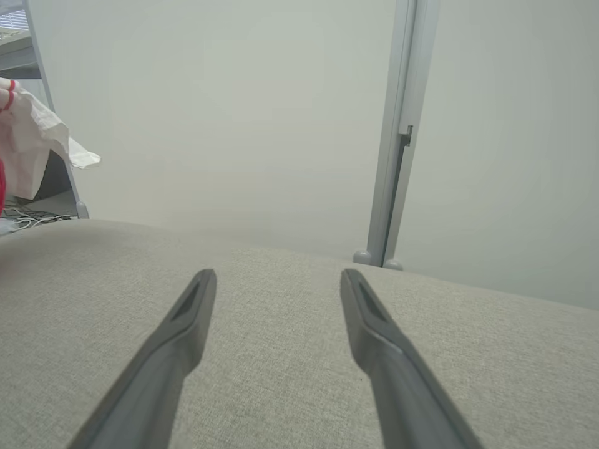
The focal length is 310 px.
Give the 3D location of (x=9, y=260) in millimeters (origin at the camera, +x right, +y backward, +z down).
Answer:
(-372, -356, 44)

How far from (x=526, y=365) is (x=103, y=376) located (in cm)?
30.1

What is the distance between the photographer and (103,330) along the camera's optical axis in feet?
0.766

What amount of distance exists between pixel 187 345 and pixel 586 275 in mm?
691

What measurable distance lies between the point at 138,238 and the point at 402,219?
1.590 feet

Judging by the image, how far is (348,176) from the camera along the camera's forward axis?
0.665 metres

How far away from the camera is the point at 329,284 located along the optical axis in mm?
323

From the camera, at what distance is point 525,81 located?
0.500 m

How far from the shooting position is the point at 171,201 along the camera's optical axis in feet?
2.784

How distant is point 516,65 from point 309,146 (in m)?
0.357

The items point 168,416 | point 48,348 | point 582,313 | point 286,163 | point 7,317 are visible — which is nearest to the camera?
point 168,416

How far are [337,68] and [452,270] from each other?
44.7 cm

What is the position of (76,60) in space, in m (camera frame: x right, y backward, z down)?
(-0.586, -0.784, -0.435)

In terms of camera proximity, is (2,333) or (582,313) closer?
(2,333)

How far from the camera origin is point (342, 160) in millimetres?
657

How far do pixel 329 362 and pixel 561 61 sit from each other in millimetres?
550

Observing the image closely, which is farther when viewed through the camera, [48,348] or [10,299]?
[10,299]

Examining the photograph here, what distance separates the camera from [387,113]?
601mm

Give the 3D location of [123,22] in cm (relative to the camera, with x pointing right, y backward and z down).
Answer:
(-40.8, -70.7, -46.9)

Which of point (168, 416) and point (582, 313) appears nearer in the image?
point (168, 416)

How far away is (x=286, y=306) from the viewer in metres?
0.278

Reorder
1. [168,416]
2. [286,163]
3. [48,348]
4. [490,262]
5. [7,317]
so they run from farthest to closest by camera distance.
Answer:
[286,163]
[490,262]
[7,317]
[48,348]
[168,416]

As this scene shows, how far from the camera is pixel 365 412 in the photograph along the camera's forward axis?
17.9cm
